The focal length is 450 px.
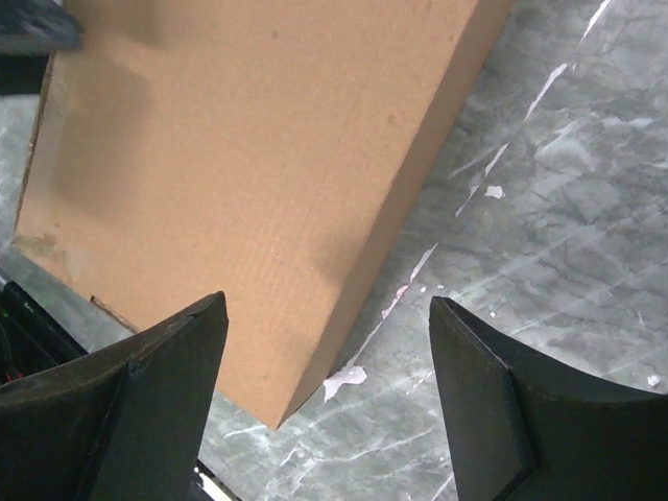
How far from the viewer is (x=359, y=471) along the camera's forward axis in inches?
10.44

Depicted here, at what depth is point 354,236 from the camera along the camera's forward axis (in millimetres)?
179

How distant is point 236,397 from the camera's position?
211 mm

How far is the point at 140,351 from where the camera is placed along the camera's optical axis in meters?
0.096

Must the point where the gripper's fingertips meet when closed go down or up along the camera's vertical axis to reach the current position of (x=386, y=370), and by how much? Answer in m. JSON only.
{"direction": "down", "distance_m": 0.048}

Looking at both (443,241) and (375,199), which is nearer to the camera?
(375,199)

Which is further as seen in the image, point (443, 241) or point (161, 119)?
point (443, 241)

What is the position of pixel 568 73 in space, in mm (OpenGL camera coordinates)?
(104, 79, -196)

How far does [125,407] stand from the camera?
8.3 centimetres

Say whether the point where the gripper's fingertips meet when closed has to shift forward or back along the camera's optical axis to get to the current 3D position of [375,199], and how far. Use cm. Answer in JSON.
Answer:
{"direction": "forward", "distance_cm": 2.4}

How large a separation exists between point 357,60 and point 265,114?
4.4 cm

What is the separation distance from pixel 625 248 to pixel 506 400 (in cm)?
15.9

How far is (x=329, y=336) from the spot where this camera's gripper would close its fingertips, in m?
0.061

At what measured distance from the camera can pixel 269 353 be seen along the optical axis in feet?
0.658

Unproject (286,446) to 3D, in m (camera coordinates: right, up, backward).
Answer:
(-0.029, -0.122, -0.283)

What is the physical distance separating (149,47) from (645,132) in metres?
0.220

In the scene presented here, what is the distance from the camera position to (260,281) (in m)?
0.197

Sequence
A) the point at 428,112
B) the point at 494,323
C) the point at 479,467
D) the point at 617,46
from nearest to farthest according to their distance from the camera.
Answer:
the point at 479,467, the point at 428,112, the point at 617,46, the point at 494,323

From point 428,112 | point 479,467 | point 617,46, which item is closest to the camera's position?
point 479,467

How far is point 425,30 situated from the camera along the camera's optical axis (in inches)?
6.19

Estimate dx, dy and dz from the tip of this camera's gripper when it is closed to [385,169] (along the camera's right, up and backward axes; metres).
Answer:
(0.021, 0.048, -0.021)

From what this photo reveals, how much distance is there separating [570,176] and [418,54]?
0.095 metres

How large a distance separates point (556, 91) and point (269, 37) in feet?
0.419

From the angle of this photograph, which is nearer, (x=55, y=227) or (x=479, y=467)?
(x=479, y=467)

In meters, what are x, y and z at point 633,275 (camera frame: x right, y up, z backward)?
(0.134, -0.011, -0.198)

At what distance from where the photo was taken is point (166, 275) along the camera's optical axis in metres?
0.215

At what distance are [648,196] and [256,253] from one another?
6.76 inches
